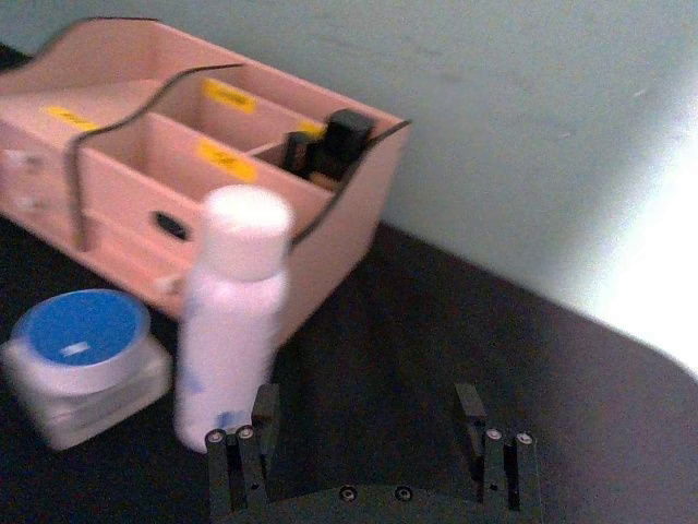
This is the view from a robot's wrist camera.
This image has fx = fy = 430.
**Question:** In this picture, how far from the camera is the jar located at (86, 349) in cm? Answer in a sentence.
**Answer:** I'd say 20.7 cm.

**Question:** Check whether the distance from the camera to point (171, 508) is below 35 cm.
**Answer:** Yep

**Question:** how about point (383, 233), is it farther than 100 cm from the camera
**Answer:** Nope

**Question:** What's the z-distance of the bottle located at (236, 317) from the camera in cm? Answer in a sentence.
**Answer:** It's 17.7 cm away.

